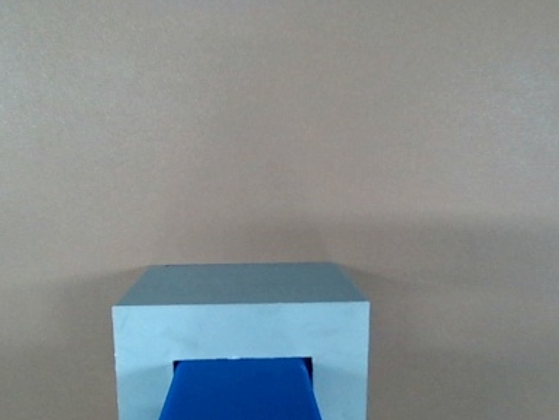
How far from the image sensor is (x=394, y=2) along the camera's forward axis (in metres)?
0.266

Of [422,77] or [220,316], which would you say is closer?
[220,316]

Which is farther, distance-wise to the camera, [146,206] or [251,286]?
[146,206]

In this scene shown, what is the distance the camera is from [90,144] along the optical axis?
26.1 centimetres

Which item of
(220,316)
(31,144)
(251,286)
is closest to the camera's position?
(220,316)

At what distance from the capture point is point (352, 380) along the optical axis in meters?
0.198

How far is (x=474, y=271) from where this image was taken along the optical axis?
0.280 metres

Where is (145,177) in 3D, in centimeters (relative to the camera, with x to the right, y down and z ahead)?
(-6.2, -1.5, 26.4)

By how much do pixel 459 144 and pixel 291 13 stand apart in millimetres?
100

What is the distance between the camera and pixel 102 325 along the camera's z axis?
26.8cm

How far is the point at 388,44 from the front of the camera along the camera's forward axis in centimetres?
26.8

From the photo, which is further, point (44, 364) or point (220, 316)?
point (44, 364)

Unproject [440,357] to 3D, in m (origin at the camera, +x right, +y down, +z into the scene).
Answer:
(0.084, 0.076, 0.283)

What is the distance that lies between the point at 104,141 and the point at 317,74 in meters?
0.103

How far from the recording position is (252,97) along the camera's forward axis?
265 mm

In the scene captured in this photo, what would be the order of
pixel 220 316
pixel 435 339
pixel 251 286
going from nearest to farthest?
pixel 220 316 → pixel 251 286 → pixel 435 339

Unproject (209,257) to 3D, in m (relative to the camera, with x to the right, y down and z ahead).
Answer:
(-0.034, 0.023, 0.269)

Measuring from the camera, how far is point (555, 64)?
27.5 cm

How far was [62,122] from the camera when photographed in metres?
0.259

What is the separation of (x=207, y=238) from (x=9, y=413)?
0.132m

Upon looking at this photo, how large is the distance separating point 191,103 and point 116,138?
0.125 ft

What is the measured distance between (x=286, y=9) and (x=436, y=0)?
0.070m

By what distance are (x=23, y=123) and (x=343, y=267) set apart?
0.163 meters
